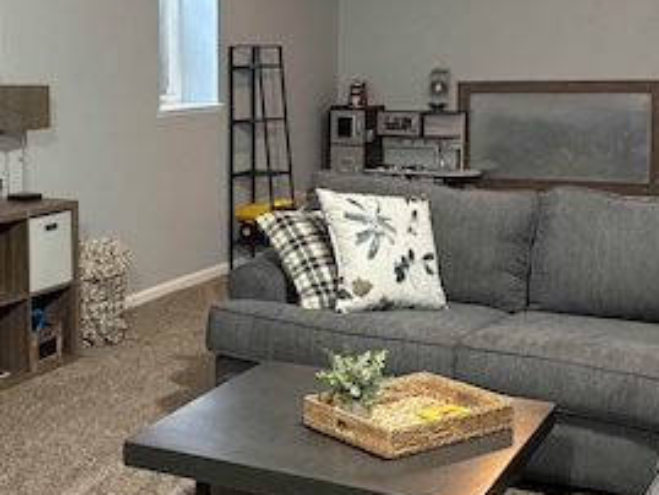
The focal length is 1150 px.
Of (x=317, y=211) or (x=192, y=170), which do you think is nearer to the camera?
(x=317, y=211)

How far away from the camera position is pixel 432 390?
128 inches

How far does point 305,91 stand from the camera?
27.3 feet

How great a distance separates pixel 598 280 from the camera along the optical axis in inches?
170

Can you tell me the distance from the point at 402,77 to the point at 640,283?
15.5 feet

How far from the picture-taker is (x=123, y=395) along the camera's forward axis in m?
4.66

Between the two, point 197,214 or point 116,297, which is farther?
point 197,214

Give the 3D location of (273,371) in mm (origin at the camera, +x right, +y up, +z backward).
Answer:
(-178, -381, -3613)

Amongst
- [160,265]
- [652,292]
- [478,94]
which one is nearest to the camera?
[652,292]

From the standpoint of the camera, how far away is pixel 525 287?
4489mm

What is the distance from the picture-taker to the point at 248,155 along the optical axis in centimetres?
755

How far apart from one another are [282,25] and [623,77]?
2342mm

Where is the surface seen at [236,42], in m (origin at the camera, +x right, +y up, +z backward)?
(-0.58, 1.29, -7.19)

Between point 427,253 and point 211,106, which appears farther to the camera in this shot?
point 211,106

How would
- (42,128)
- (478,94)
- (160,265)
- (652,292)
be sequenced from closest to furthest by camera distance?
(652,292)
(42,128)
(160,265)
(478,94)

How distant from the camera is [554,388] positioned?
374cm

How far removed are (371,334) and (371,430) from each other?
3.72 feet

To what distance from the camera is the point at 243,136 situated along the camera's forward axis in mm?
7461

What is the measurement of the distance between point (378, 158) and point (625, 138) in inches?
66.2

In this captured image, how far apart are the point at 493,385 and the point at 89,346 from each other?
2269 mm

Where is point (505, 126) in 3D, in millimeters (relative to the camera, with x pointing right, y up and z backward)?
(1247, 878, -8499)

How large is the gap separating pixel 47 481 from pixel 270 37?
452 centimetres

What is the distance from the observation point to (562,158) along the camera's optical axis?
27.5ft
